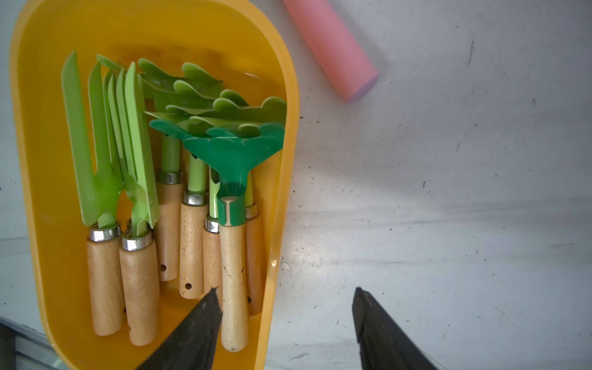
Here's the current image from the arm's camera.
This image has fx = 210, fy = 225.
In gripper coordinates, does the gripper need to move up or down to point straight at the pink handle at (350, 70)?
up

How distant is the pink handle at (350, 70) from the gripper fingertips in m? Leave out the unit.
0.128

